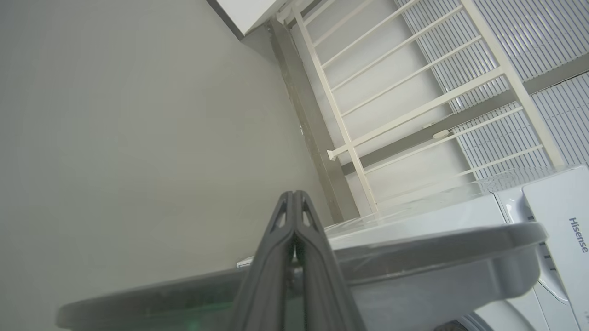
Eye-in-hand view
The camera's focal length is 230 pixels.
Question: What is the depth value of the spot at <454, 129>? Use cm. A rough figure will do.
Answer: Approximately 123 centimeters

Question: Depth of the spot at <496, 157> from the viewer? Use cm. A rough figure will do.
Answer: Approximately 113 centimeters

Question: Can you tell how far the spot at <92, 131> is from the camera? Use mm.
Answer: Approximately 560 millimeters

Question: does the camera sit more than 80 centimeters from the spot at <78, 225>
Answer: No

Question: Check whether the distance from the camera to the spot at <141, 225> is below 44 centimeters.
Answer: No

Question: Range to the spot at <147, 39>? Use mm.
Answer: Approximately 800 millimeters

